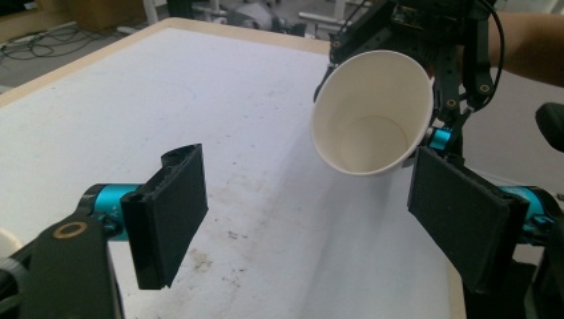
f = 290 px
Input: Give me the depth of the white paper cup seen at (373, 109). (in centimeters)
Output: 18.6 cm.
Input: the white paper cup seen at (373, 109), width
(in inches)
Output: 2.6 in.
